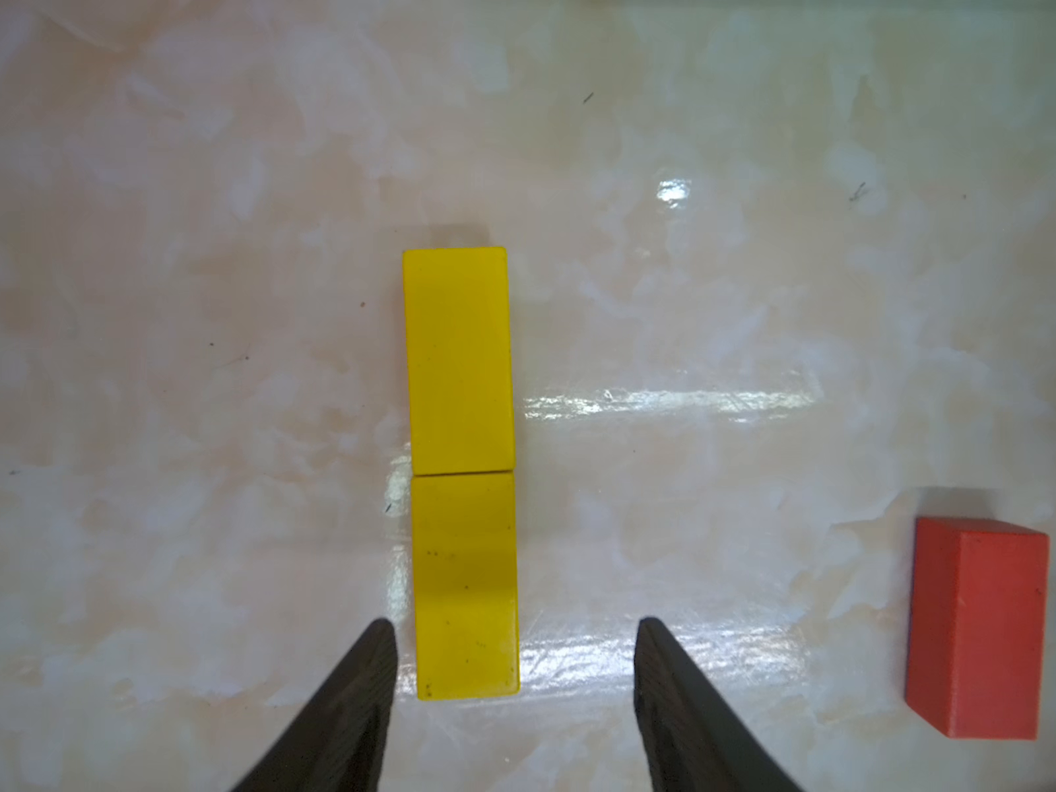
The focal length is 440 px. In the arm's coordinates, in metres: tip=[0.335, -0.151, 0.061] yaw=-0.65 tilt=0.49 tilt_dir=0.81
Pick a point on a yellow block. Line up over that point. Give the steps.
Yellow block: pixel (466, 583)
Where the gripper would land: (514, 577)
Gap right in the picture ≈ -0.014 m
Gap up in the picture ≈ -0.002 m
Picture right, in the arm's axes = (cos(yaw), sin(yaw)) = (cos(-0.65), sin(-0.65)) = (0.796, -0.605)
Picture up, in the arm's axes = (-sin(yaw), cos(yaw)) = (0.605, 0.796)
Move = gap right × picture right + gap up × picture up = -0.014 × (0.796, -0.605) + (-0.002) × (0.605, 0.796) = (-0.012, 0.007) m
Target = tip + move = (0.335, -0.151) + (-0.012, 0.007) = (0.323, -0.144) m
Distance to move = √((-0.012)² + 0.007²) = 0.014 m
Lined up to begin with (within 0.02 m)? 0.014 < 0.02, so yes
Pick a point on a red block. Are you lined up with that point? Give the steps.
Red block: pixel (977, 631)
Where the gripper would land: (514, 577)
Gap right in the picture ≈ 0.140 m
Gap up in the picture ≈ -0.018 m
Picture right, in the arm's axes = (cos(yaw), sin(yaw)) = (cos(-0.65), sin(-0.65)) = (0.796, -0.605)
Picture up, in the arm's axes = (-sin(yaw), cos(yaw)) = (0.605, 0.796)
Move = gap right × picture right + gap up × picture up = 0.140 × (0.796, -0.605) + (-0.018) × (0.605, 0.796) = (0.101, -0.099) m
Target = tip + move = (0.335, -0.151) + (0.101, -0.099) = (0.436, -0.250) m
Distance to move = √(0.101² + (-0.099)²) = 0.141 m
Lined up (within 0.02 m)? 0.141 ≥ 0.02, so no
